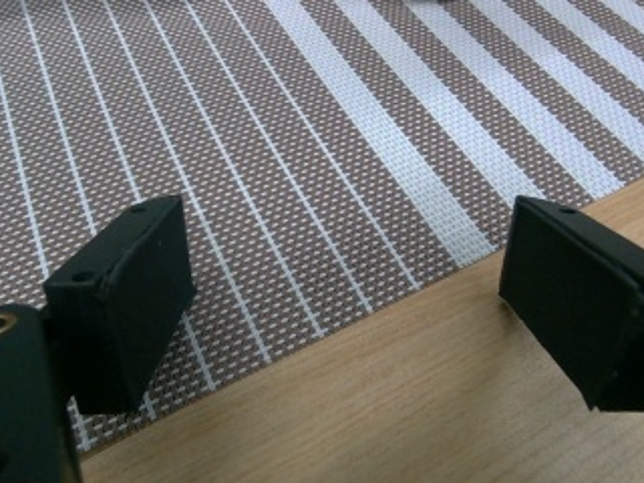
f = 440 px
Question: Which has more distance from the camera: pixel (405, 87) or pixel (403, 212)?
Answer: Between pixel (403, 212) and pixel (405, 87), the greater distance from the camera belongs to pixel (405, 87).

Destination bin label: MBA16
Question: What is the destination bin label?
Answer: MBA16

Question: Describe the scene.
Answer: A woven striped mat lies on a light wooden surface, seen from close up. Dark gripper fingers come in from the left and right sides. A small part of something dark is just visible at the top edge.

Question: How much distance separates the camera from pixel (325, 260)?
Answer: The distance between the lens and pixel (325, 260) is 109 mm.

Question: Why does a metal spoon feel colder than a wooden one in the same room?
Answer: Metal conducts heat away from your hand faster than wood does.

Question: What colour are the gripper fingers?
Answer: Black, or very dark

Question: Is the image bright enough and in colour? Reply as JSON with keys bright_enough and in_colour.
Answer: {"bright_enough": true, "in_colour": true}

